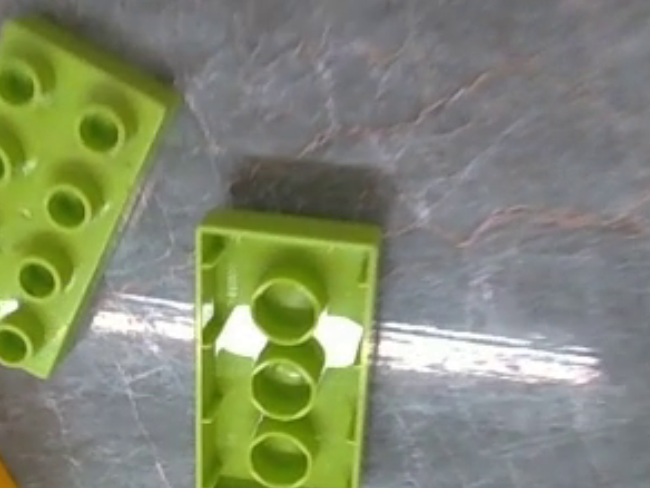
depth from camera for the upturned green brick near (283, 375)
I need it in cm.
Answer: The range from the camera to the upturned green brick near (283, 375) is 16.7 centimetres.
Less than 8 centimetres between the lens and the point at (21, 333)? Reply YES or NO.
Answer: NO
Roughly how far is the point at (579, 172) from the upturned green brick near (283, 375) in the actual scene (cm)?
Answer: Measured in 3D, the distance from the point at (579, 172) to the upturned green brick near (283, 375) is 6.7 centimetres.
